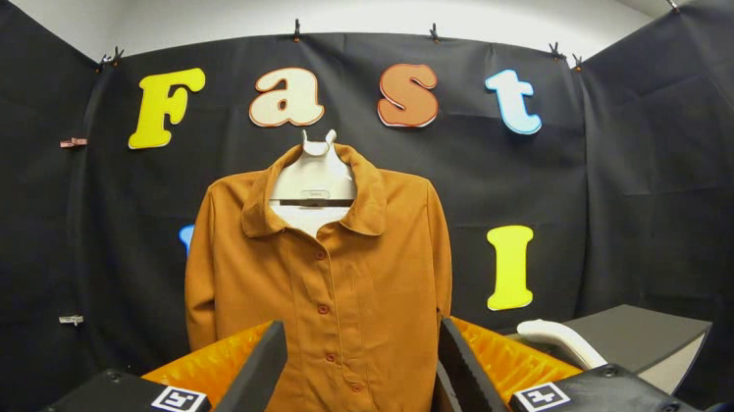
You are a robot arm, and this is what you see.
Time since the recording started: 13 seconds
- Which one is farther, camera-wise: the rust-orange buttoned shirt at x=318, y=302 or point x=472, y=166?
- point x=472, y=166
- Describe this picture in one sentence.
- A rust-orange buttoned shirt hangs on a white hanger in front of a black cloth backdrop decorated with colorful letters, with gripper fingers visible at the bottom.
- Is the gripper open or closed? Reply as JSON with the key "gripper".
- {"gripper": "open"}
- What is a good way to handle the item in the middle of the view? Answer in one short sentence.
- Grip the fabric gently and avoid pulling on the buttons.
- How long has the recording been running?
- 13 seconds
